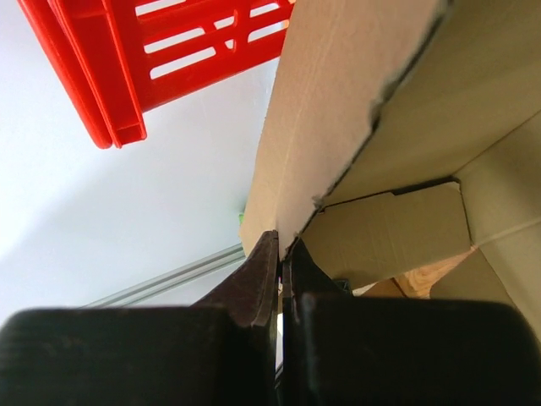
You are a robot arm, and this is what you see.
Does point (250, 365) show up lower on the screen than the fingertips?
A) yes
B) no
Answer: A)
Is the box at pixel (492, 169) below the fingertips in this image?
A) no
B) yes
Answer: A)
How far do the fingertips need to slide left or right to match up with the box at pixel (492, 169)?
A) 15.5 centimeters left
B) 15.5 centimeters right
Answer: B)
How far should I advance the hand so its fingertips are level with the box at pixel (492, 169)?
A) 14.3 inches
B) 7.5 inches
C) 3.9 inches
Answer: C)
